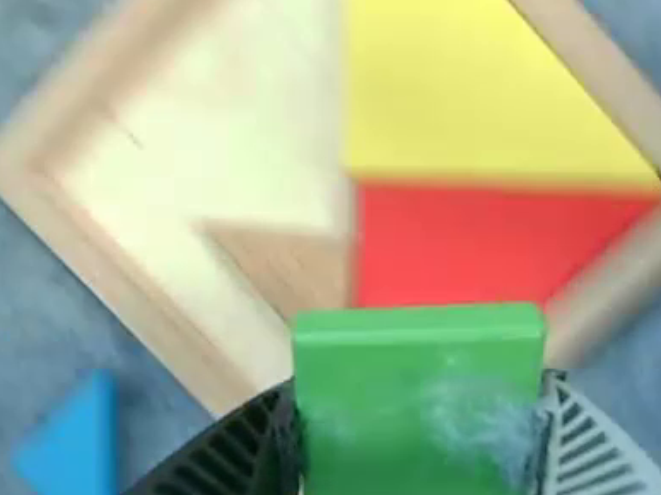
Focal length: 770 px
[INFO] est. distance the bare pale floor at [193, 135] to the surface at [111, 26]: 28 mm.
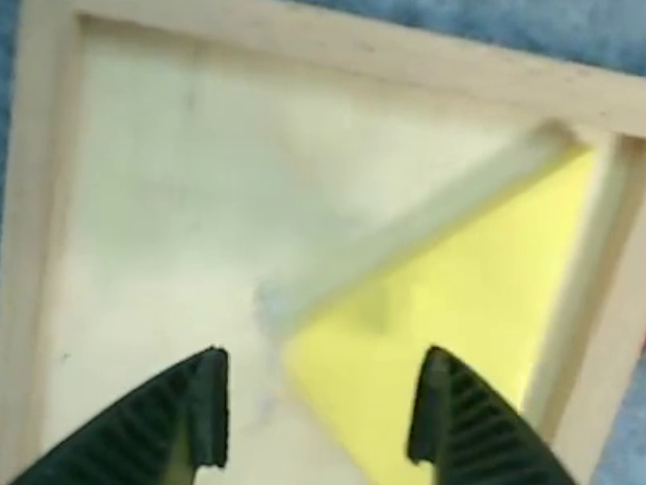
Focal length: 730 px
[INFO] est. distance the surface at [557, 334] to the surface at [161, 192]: 79 mm.
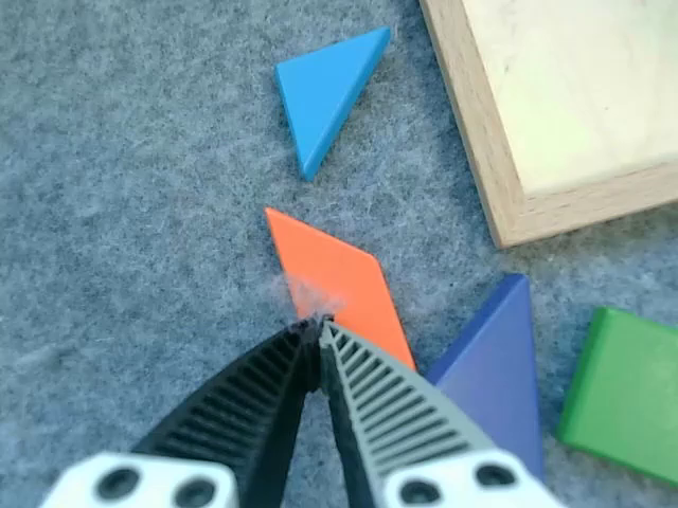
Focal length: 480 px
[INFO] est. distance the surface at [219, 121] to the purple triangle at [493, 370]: 106 mm.
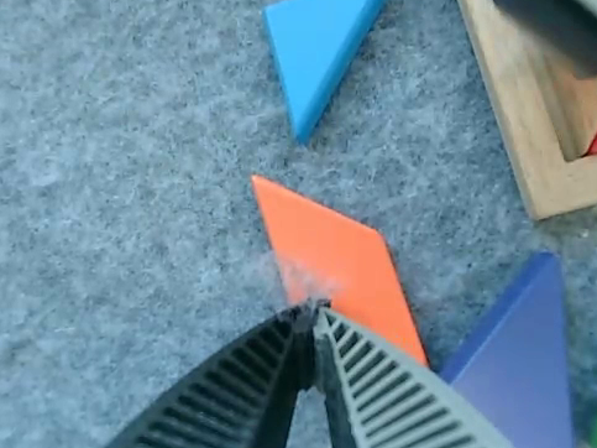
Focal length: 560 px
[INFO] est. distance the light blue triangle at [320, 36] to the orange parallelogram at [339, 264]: 54 mm.
